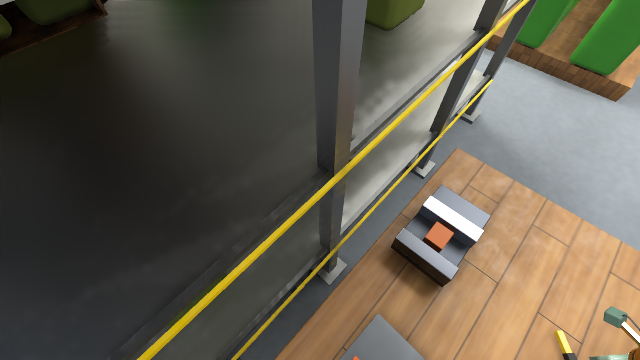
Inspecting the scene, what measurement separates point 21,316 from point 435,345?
88.8 centimetres

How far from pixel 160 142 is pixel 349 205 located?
33.07 inches

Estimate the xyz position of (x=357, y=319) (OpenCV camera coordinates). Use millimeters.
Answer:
(91, 337, 710)

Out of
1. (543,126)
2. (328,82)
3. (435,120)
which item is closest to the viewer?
(328,82)

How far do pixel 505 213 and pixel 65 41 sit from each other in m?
1.692

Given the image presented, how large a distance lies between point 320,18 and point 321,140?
0.287 m

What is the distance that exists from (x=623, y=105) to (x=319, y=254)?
2661mm

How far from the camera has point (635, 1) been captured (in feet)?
6.089

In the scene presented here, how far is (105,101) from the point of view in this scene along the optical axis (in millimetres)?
957

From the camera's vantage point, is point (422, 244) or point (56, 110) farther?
point (56, 110)

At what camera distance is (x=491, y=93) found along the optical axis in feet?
7.617

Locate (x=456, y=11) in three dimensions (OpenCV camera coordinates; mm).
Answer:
(576, -711, 1239)

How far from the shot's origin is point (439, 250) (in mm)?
737

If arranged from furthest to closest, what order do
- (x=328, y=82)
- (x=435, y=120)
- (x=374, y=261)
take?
(x=435, y=120) > (x=374, y=261) > (x=328, y=82)

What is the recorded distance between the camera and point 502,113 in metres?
2.199

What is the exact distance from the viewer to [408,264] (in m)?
0.781

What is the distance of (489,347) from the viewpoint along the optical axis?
67.4cm

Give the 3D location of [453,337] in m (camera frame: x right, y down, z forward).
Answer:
(0.312, 0.368, 0.686)

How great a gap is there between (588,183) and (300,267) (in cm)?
191.2

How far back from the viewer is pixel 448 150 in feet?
6.598

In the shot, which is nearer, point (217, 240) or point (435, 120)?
point (217, 240)

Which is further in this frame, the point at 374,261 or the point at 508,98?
the point at 508,98

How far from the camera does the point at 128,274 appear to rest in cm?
64.8
